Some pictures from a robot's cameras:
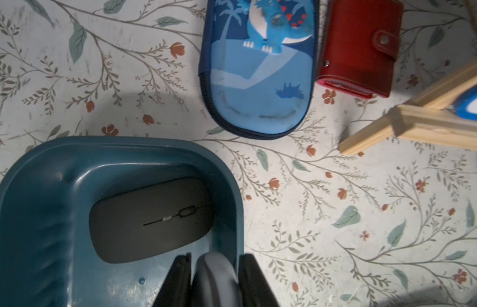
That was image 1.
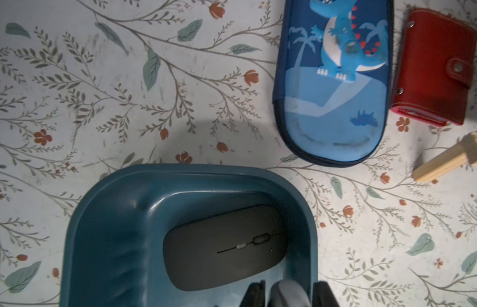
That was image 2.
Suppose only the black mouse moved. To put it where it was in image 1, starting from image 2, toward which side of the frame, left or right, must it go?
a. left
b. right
a
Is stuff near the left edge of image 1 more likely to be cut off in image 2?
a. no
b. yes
a
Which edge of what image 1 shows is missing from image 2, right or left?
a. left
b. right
b
